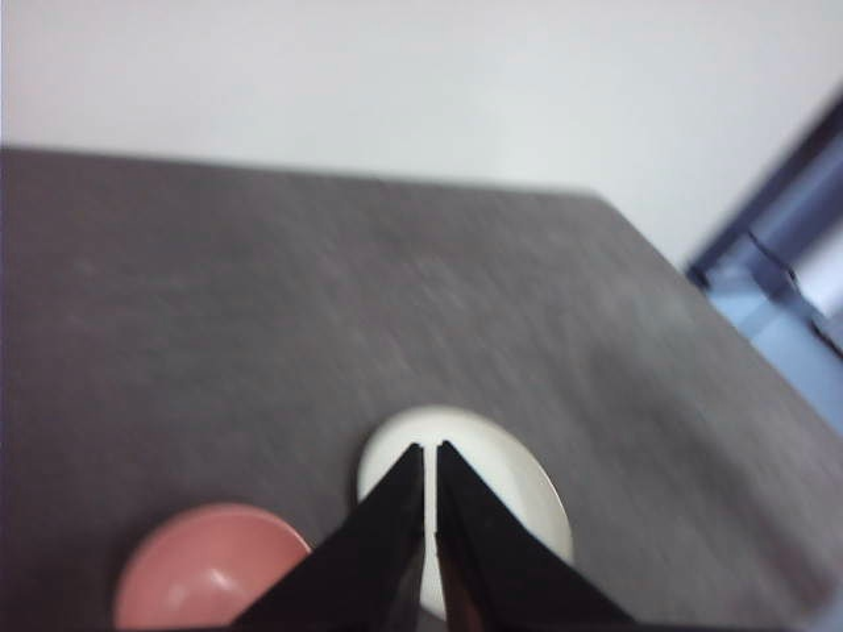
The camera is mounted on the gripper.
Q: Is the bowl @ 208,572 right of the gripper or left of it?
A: left
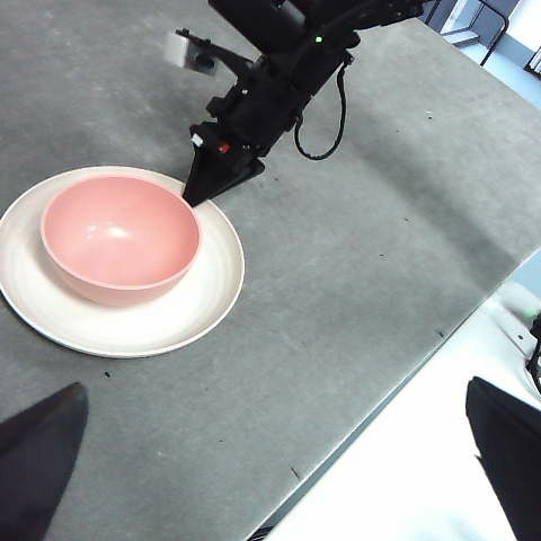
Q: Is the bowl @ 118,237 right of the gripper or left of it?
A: left
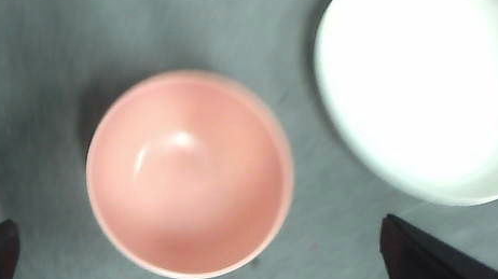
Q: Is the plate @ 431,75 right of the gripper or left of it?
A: right
